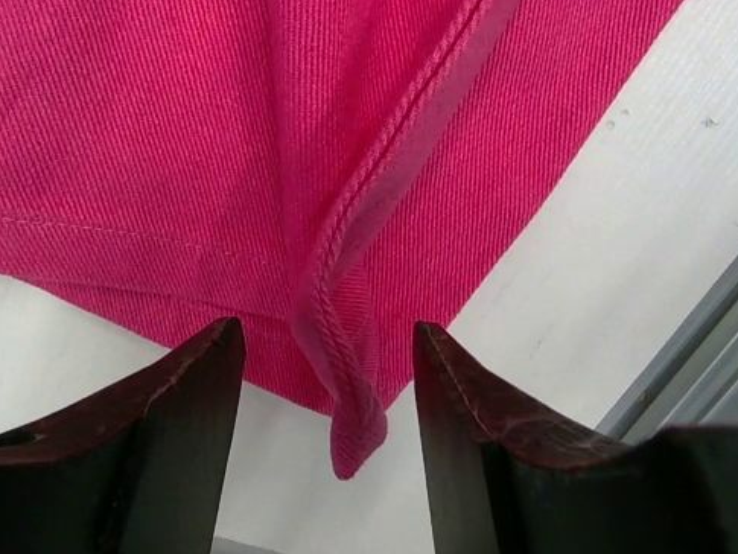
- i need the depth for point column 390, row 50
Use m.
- About 0.156 meters.
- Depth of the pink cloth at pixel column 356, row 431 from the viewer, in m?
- Roughly 0.184 meters from the viewpoint.
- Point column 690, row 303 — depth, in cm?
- 22.3 centimeters or so.
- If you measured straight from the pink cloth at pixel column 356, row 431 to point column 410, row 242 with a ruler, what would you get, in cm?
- It comes to 6.0 centimeters.
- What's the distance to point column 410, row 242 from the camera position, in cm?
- Somewhere near 18.7 centimeters.
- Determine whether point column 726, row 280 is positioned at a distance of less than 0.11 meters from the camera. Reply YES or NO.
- NO
